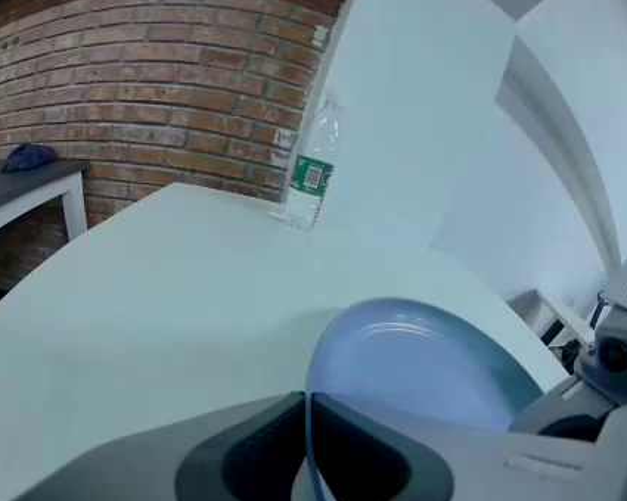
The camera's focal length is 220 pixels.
Operator: depth of pixel x=400, y=125
In millimetres, please. Tell me briefly.
Robot: Looks like 464 mm.
Operator: Which of the two, pixel x=343, y=330 or pixel x=224, y=299, is further from the camera? Tell me briefly.
Robot: Pixel x=224, y=299 is more distant.
Operator: Quick one: depth of pixel x=326, y=299 in millimetres? Tell me briefly.
Robot: Somewhere near 229 mm.
Operator: Of pixel x=461, y=274 and pixel x=120, y=339, which has the smaller depth? Tell me briefly.
Robot: It's pixel x=120, y=339.
Operator: For the log: distance between pixel x=224, y=299 and pixel x=326, y=299 in millimetres? Tell me briefly.
Robot: They're about 104 mm apart.
Operator: How far does the camera sit from pixel x=337, y=305 in millimetres? Tell me briefly.
Robot: I'd estimate 225 mm.
